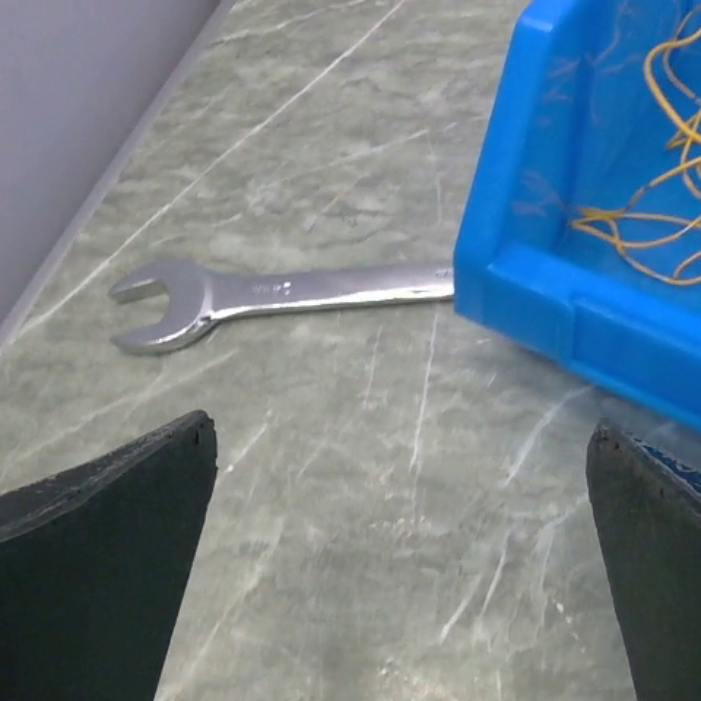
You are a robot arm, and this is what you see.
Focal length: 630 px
the silver wrench lateral offset: left by 8.7cm
